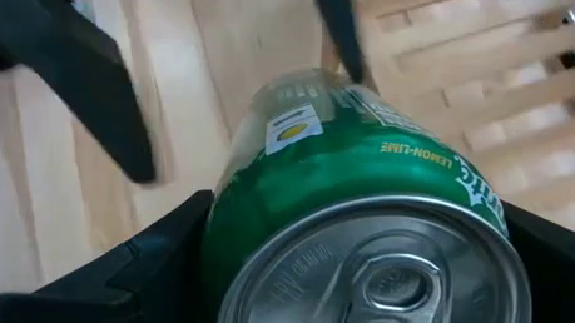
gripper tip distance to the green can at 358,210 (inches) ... 1.9
